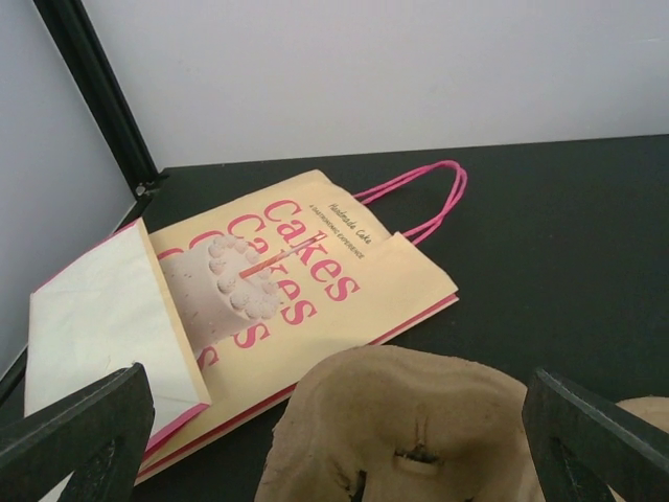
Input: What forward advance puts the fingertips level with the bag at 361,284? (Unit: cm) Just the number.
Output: 18
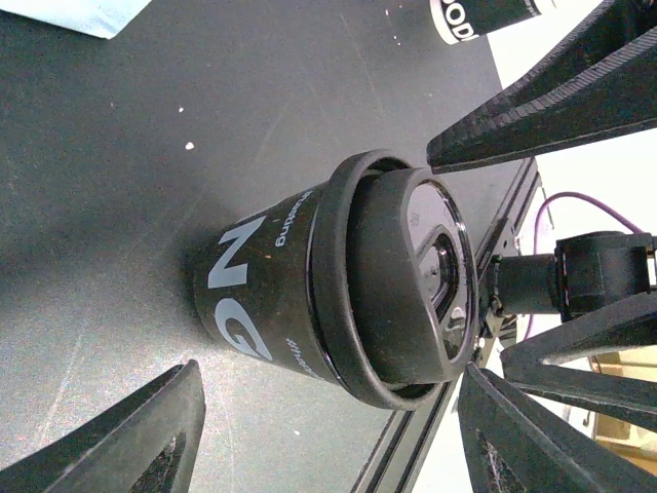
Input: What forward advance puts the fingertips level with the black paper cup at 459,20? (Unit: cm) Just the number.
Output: 39
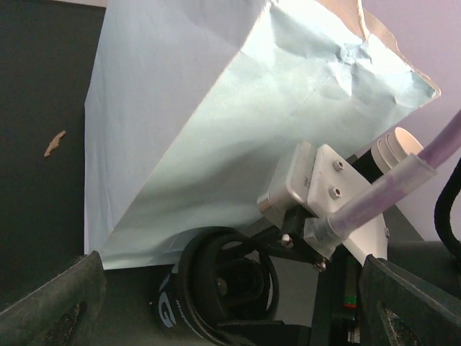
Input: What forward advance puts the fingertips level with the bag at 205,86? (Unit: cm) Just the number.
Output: 5
